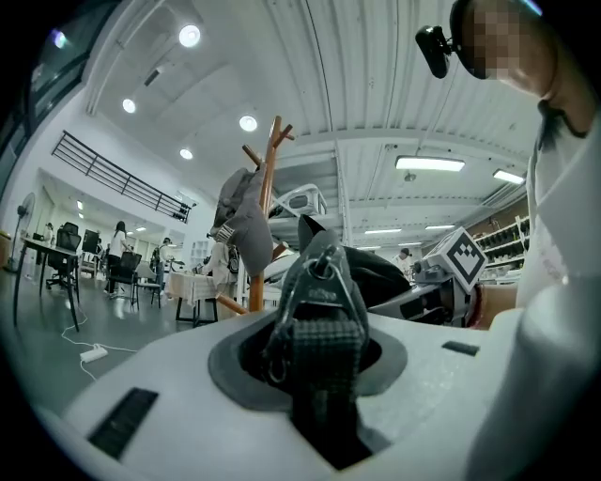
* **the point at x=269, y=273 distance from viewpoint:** 80.8 cm.
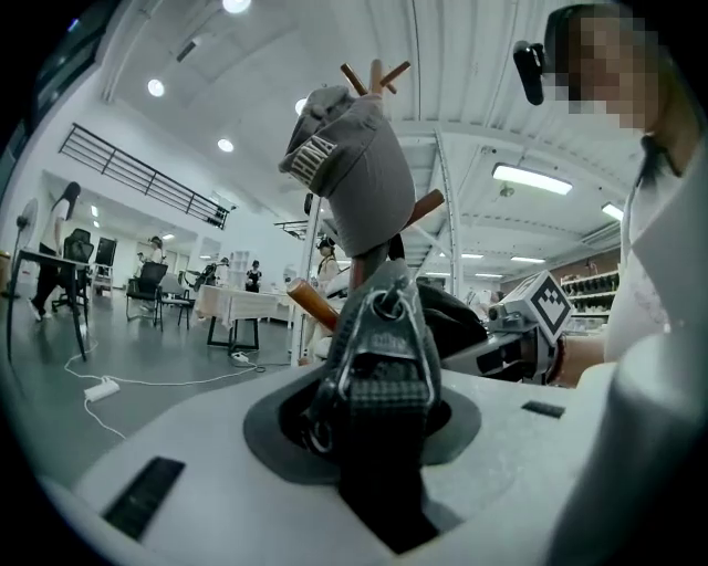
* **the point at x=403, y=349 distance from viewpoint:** 6.8 cm.
